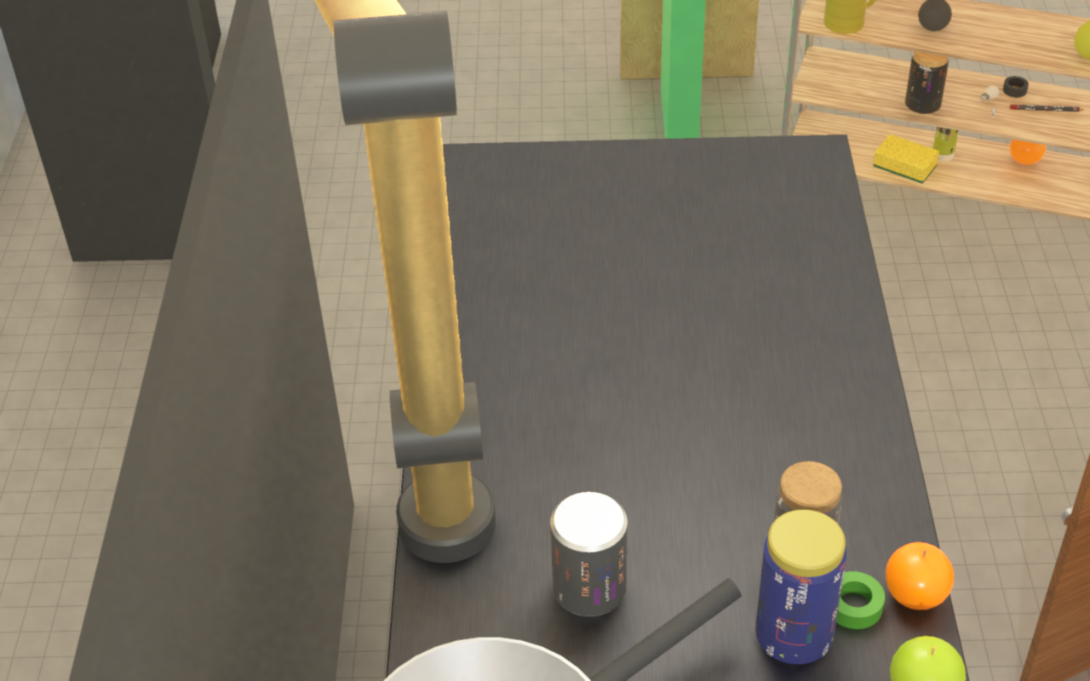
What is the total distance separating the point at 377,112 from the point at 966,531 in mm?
1717

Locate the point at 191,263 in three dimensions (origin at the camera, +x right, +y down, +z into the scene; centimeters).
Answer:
(-34.6, -7.5, 158.7)

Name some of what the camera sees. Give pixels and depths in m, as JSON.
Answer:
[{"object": "can", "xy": [588, 553], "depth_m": 1.534}]

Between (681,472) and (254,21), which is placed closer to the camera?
(681,472)

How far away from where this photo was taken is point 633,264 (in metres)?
1.98

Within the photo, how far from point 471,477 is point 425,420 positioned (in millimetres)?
184

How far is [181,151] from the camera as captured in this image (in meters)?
2.98

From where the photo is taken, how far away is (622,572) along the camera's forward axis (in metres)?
1.58

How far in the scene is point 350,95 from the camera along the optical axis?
1178 millimetres

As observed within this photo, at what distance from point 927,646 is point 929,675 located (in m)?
0.03

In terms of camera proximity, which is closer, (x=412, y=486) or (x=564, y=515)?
(x=564, y=515)

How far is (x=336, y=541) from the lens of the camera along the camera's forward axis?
2502 mm

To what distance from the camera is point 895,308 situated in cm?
301.3

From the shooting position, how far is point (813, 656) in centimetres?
155.1

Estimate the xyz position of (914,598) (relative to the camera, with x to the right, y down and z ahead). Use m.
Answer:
(0.358, 0.250, 1.570)

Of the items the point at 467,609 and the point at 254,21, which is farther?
the point at 254,21

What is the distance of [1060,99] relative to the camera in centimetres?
318.5

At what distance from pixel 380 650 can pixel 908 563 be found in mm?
1135
